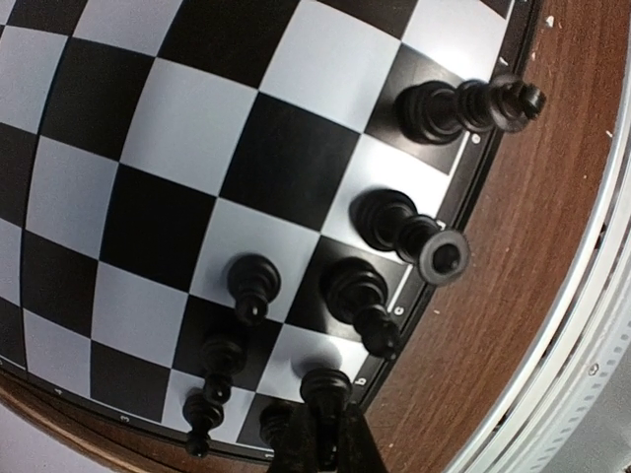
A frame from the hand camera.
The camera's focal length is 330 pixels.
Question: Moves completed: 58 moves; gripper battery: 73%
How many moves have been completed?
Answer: 58 moves have been completed.

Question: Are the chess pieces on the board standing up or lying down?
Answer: Standing upright

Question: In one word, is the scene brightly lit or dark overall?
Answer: Bright

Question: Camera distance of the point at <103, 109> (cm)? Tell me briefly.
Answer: Roughly 7.5 cm.

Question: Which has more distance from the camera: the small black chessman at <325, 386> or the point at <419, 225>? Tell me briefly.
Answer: Probably the small black chessman at <325, 386>.

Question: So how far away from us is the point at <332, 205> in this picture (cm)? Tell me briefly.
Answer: Somewhere near 9.5 cm.

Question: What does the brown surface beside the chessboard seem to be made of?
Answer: Wood or wood-effect laminate

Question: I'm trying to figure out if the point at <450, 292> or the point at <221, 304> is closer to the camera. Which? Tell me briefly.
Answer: The point at <221, 304> is the nearer one.

